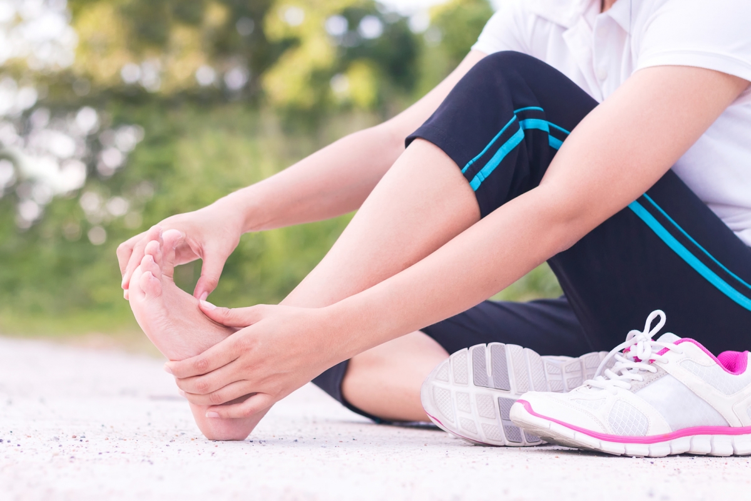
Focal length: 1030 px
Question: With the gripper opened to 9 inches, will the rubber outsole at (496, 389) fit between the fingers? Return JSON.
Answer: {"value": true}

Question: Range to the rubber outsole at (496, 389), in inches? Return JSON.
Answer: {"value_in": 40.5}

